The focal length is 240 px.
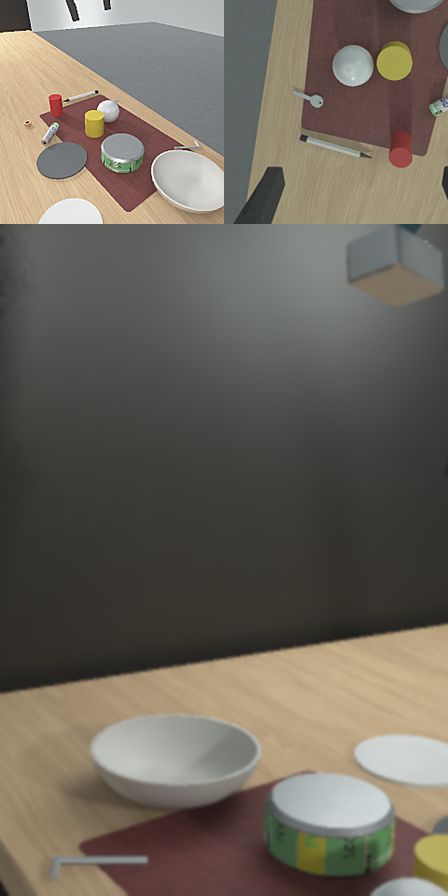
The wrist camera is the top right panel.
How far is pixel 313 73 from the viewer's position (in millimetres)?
383

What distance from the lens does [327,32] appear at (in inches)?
13.77

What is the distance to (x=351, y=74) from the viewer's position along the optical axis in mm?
308

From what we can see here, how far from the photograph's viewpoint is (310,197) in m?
0.48

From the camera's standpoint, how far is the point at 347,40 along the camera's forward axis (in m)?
0.35

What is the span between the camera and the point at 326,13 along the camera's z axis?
339 mm

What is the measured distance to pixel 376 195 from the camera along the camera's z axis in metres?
0.45
